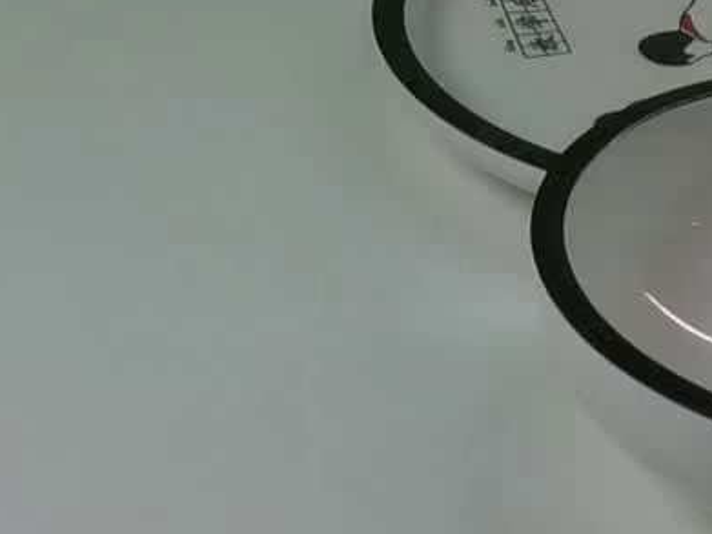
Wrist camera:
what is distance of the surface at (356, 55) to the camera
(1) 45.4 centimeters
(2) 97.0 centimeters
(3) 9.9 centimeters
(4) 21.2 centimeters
1
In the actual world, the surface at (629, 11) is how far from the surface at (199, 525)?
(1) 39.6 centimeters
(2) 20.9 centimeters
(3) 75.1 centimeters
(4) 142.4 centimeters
2
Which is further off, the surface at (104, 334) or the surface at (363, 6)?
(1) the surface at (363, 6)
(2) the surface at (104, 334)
1
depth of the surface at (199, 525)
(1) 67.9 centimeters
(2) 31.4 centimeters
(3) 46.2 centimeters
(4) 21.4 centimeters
2
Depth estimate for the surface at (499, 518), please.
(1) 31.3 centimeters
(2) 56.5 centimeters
1
